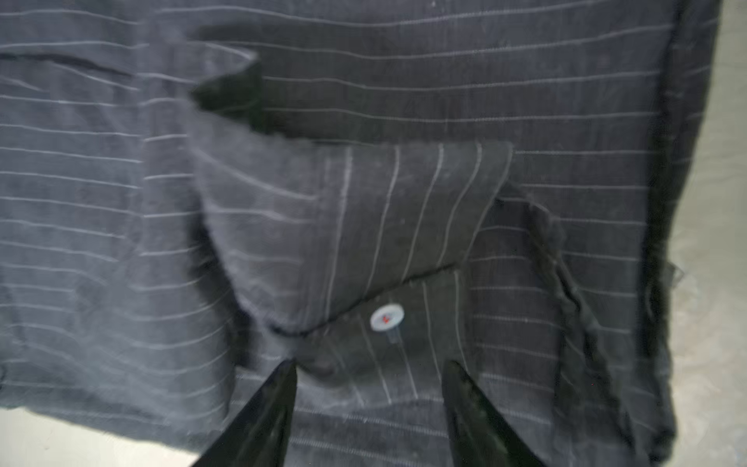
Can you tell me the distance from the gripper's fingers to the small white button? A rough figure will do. 2 centimetres
